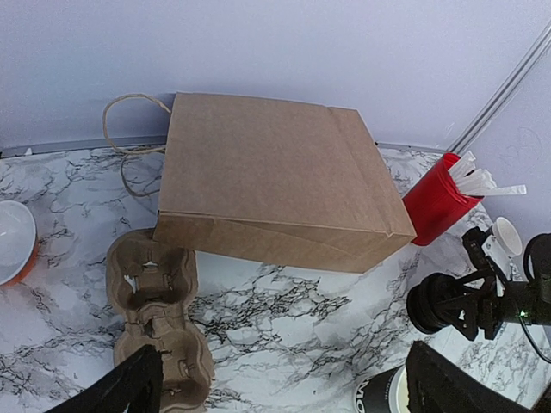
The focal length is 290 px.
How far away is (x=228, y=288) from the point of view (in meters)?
0.362

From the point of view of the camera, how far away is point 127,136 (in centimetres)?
45.5

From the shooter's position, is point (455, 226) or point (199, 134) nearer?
point (199, 134)

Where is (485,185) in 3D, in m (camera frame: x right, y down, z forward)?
(0.285, -0.037, 0.336)

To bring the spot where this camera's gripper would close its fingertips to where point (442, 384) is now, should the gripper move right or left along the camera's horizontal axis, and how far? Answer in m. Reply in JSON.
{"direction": "right", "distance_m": 0.046}

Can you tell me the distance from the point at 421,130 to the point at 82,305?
0.817 m

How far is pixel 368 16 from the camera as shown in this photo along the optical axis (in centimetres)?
39.0

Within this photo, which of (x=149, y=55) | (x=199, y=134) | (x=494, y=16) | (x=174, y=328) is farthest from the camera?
(x=494, y=16)

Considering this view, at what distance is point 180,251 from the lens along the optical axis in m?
0.327

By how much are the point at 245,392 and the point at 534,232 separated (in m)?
0.816

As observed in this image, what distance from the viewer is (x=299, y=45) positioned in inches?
16.26

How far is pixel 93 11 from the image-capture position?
0.266 m

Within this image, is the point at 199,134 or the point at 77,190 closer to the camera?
the point at 199,134

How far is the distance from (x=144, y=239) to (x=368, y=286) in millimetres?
326

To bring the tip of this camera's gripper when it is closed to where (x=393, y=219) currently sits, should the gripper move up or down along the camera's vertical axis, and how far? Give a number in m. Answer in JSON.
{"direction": "up", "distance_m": 0.044}

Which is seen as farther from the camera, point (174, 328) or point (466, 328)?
point (466, 328)

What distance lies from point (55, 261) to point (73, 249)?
0.103 feet

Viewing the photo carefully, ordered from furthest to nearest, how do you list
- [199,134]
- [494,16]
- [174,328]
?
1. [494,16]
2. [199,134]
3. [174,328]

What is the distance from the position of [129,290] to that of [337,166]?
29.6cm

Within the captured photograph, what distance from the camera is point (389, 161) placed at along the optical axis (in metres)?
0.640

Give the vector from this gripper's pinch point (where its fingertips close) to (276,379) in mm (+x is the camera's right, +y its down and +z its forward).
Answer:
(-6, 148, 217)

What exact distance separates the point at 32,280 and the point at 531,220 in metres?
1.071

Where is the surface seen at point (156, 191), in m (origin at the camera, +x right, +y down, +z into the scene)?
(-0.186, -0.031, 0.408)

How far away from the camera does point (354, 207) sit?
0.320m

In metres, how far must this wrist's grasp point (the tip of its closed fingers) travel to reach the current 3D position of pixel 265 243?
0.233

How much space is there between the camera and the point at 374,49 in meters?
0.449

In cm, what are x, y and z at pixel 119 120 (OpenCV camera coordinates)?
(-27.3, -15.5, 42.5)
